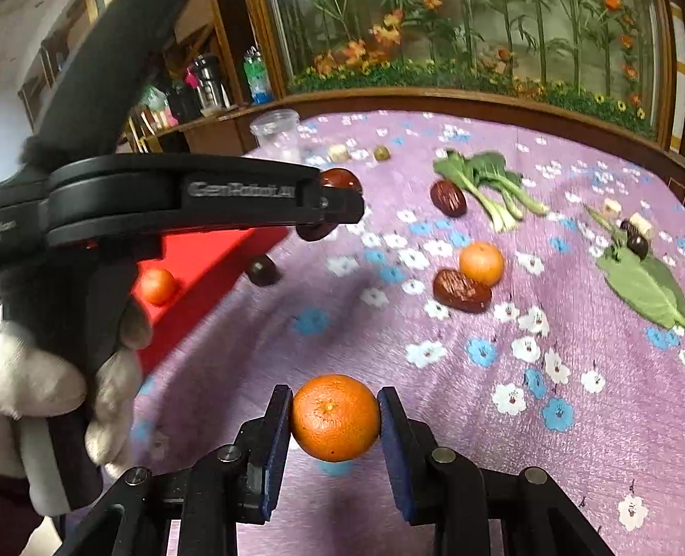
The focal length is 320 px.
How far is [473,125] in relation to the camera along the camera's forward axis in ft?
1.85

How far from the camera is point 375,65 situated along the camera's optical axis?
116.3 centimetres

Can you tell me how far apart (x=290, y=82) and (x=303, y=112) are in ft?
0.67

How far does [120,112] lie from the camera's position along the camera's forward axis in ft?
0.21

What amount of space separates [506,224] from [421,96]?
3.662ft

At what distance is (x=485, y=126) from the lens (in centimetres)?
55.8

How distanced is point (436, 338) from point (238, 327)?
14.8 centimetres

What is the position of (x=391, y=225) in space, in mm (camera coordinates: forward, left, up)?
(313, -50, 53)

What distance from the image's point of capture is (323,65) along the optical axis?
125.6cm

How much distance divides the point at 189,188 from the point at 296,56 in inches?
64.70

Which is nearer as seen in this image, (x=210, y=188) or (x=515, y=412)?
(x=210, y=188)

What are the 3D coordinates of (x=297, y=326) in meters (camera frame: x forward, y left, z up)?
(0.228, 0.033, -0.035)

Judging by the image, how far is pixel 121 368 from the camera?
3.60 inches

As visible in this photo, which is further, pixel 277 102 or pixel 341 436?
pixel 277 102

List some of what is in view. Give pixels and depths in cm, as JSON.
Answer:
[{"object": "orange", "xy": [335, 418], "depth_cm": 9.9}]

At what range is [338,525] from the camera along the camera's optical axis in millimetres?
121

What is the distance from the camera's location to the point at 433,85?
1129mm

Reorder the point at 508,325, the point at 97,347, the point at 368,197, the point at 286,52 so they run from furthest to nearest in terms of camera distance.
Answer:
the point at 286,52, the point at 368,197, the point at 508,325, the point at 97,347
